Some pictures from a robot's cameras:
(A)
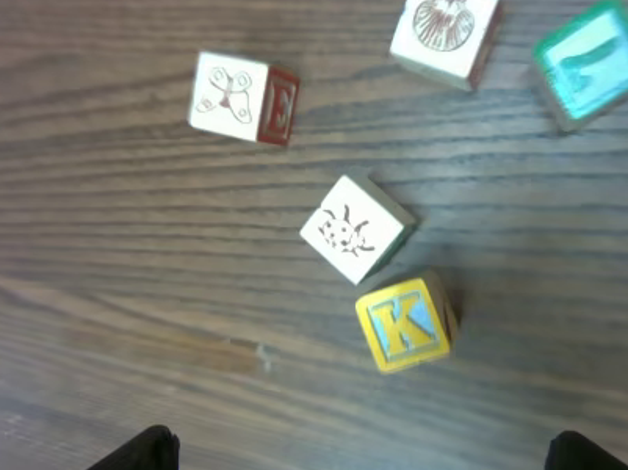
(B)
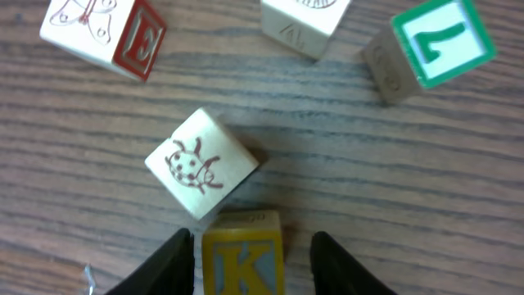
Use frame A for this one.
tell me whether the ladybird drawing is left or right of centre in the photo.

right

